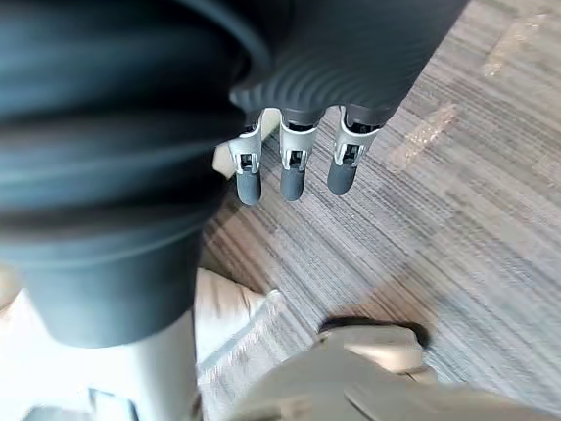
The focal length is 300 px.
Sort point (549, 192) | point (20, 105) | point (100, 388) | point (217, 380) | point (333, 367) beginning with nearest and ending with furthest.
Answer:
point (20, 105) < point (100, 388) < point (333, 367) < point (549, 192) < point (217, 380)

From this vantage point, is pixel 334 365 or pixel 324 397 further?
pixel 334 365

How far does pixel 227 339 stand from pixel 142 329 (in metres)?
0.666

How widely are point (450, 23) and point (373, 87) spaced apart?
0.069 feet

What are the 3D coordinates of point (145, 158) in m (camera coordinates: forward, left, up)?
(0.047, 0.022, 0.008)

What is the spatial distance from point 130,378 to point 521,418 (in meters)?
0.183

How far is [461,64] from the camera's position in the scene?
602 millimetres

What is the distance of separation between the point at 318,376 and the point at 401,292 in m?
0.431

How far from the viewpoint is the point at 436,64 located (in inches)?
24.46

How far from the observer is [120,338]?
0.059 metres

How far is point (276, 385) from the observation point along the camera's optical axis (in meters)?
0.172

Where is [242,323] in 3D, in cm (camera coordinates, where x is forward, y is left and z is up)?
(65.4, 8.6, -25.6)

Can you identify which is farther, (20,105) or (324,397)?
(324,397)

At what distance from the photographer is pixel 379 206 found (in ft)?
1.992

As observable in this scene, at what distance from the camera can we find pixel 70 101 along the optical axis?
0.040 meters

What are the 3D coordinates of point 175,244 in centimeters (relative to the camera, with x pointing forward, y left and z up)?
(6.0, 2.1, -0.7)

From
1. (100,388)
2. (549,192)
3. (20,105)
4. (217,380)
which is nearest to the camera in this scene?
(20,105)

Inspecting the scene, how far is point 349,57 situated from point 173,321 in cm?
7.2

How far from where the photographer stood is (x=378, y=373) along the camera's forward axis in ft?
0.619

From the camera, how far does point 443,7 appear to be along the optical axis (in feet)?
0.211

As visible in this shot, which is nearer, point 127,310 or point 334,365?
point 127,310

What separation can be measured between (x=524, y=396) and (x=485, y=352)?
0.079 meters

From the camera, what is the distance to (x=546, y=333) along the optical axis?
0.468m
